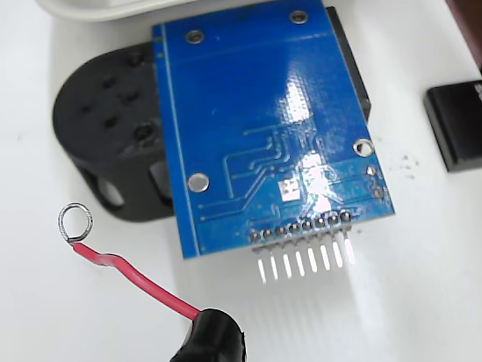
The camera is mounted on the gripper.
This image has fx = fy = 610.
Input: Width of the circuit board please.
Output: 3.4in.
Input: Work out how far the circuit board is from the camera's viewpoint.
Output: 9.9in.
